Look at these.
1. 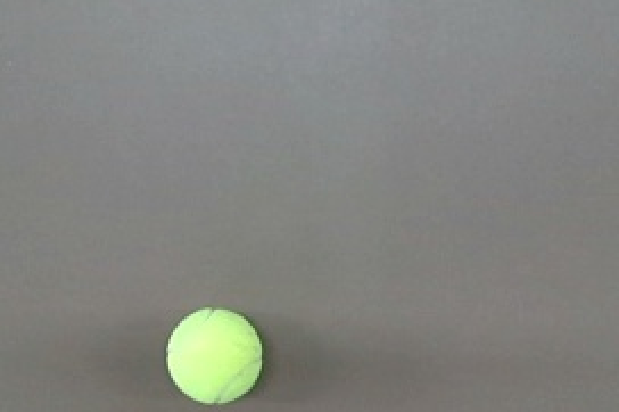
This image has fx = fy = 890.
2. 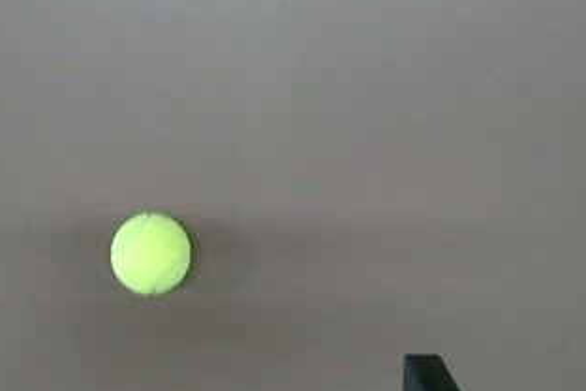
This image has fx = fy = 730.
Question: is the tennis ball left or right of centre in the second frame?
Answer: Left

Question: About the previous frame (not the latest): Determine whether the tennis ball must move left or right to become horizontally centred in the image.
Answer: Right

